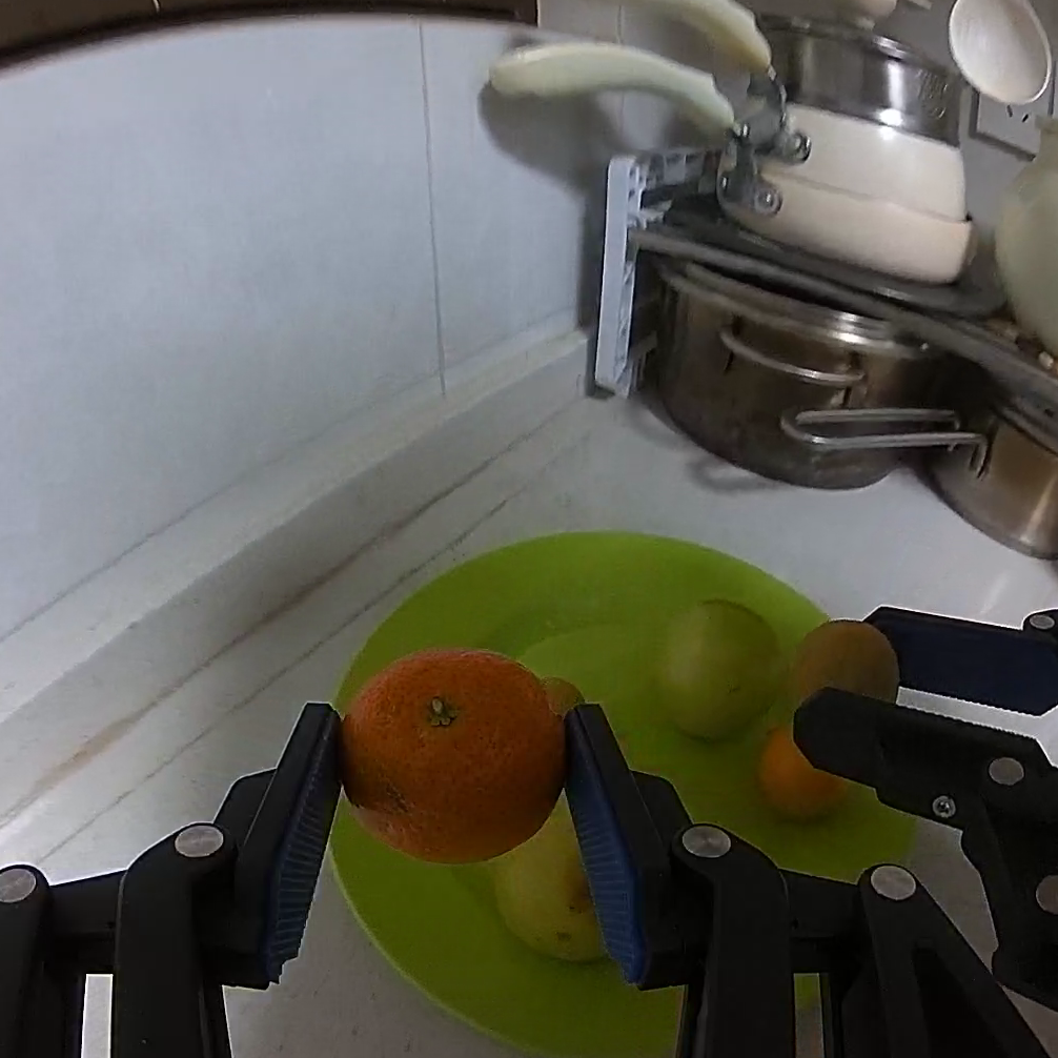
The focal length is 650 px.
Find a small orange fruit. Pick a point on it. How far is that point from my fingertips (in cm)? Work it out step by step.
Where the fingertips would meet: pixel (452, 723), depth ~ 13.1 cm
Small orange fruit: pixel (455, 735), depth ~ 9.9 cm
Ahead = object depth - fingertip depth = 9.9 - 13.1 = -3.2 cm
Right of the fingertips ~ 0.1 cm
Down from the fingertips ~ -0.6 cm
Straight-line distance = sqrt(ahead**2 + right**2 + down**2) = sqrt((-3.2)**2 + 0.1**2 + (-0.6)**2) = 3.3 cm
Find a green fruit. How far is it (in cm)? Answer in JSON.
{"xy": [718, 665], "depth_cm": 20.3}
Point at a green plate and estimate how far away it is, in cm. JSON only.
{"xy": [577, 607], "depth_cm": 27.3}
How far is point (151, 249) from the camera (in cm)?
18.4
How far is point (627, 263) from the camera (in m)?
0.348
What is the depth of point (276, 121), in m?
0.193
